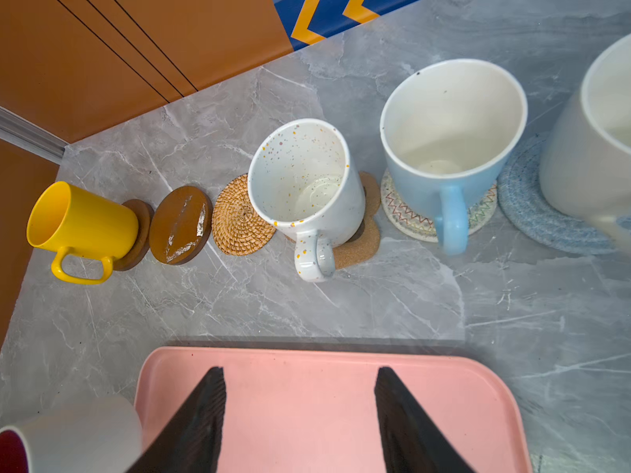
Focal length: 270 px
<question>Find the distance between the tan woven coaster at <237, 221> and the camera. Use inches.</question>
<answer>13.4 inches</answer>
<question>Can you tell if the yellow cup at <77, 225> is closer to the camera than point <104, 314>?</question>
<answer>Yes</answer>
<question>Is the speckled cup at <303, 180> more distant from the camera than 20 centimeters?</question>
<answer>Yes</answer>
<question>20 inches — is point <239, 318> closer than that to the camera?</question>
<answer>Yes</answer>
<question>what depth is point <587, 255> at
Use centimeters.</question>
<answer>21.8 centimeters</answer>
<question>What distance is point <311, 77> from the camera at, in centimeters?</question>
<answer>37.2 centimeters</answer>
